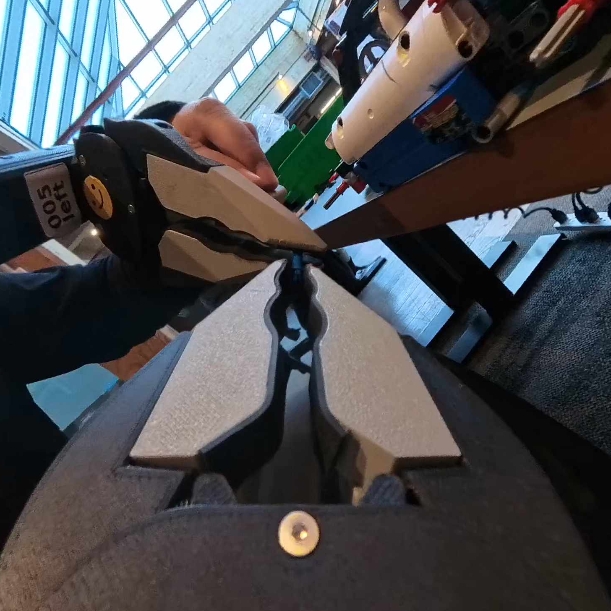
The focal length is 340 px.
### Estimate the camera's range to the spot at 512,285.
42.2 in

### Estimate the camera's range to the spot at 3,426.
10.8 in

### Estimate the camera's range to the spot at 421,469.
2.5 in

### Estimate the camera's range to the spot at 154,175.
6.7 in

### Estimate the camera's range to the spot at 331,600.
1.7 in

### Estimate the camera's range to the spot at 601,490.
15.1 in

